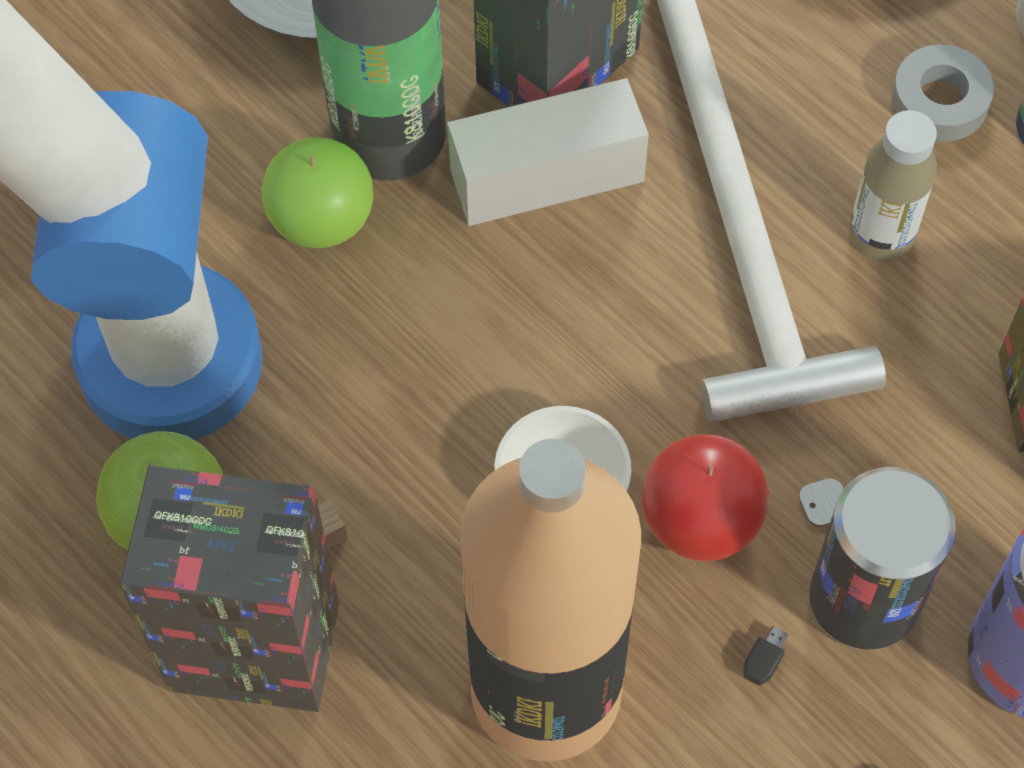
**Can you estimate how far the plug @ x=765, y=656 is from the bottle @ x=894, y=188?
A. 1 ft
B. 2 ft**
A

**Quick one: the bottle @ x=894, y=188 nearer the lens than the box @ x=233, y=587?
A. No
B. Yes**
A

**What's the camera's distance to the spot at x=196, y=103?
A. 8 ft
B. 5 ft
C. 13 ft**
B

**depth of the plug @ x=765, y=656
A. 3 ft
B. 4 ft**
B

**Is the spot at x=509, y=191 more remote from the camera than the spot at x=310, y=564?
A. No
B. Yes**
B

**Is the block @ x=548, y=151 at less than 2 ft from the camera?
A. No
B. Yes**
A

**From the camera's point of view, is the spot at x=171, y=552 or the spot at x=557, y=109 farther away?
A. the spot at x=171, y=552
B. the spot at x=557, y=109**
B

**Camera distance of the spot at x=457, y=391?
A. 2 ft
B. 4 ft**
B

